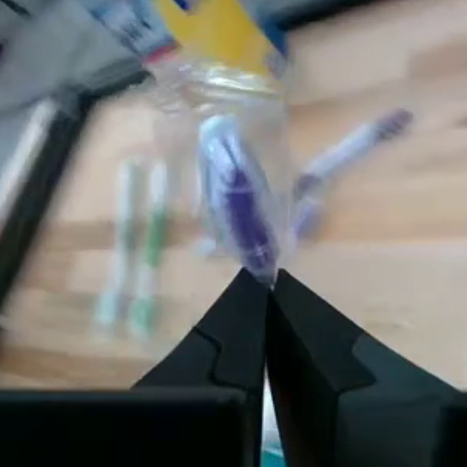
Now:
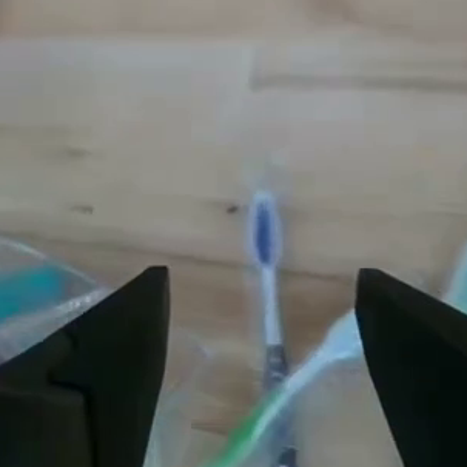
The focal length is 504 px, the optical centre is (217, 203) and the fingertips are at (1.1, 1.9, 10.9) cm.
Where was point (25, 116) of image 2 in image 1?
[351, 297]
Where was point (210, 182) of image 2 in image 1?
out of view
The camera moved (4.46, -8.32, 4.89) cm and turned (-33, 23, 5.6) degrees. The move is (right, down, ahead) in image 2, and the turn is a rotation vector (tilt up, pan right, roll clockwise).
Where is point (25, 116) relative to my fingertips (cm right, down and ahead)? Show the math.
In image 1: (351, 297)
Lens distortion: small
With the camera's turn undone = (351, 297) rotated by (33, -23, -5.6) degrees = (135, -12)
Shift in y = -12 - 116 = -128 px
Pixels from centre = -12 - 203 = -215 px
Depth = (focal length * move down - pixels from centre * move ahead) / shift = (504 * (-8.32) - (-215) * 4.89) / (-128) = (-4193.28 - (-1051.35)) / (-128) = -3141.93 / (-128) = 24.5 cm
Right of the camera = (x - centre x) * depth / focal length = (25 - 217) * 24.5 / 504 = -9.3 cm
Down from the camera = (y - centre y) * depth / focal length = (116 - 203) * 24.5 / 504 = -4.2 cm
Offset = (right, down, depth) - fingertips = (-9.3, -4.2, 24.5) - (1.1, 1.9, 10.9) = (-10.4, -6.1, 13.6) cm
Would closing now pinch that exact spot? no
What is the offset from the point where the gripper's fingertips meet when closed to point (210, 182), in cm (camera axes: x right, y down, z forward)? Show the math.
In image 1: out of view, so can't triangulate
Depth by eye: about 22.0 cm
Right of the camera = (x - centre x) * depth / focal length = (210 - 217) * 22.0 / 504 = -0.3 cm
Down from the camera = (y - centre y) * depth / focal length = (182 - 203) * 22.0 / 504 = -0.9 cm
Offset = (right, down, depth) - fingertips = (-0.3, -0.9, 22.0) - (1.1, 1.9, 10.9) = (-1.4, -2.8, 11.1) cm
Would closing now pinch that exact spot? no
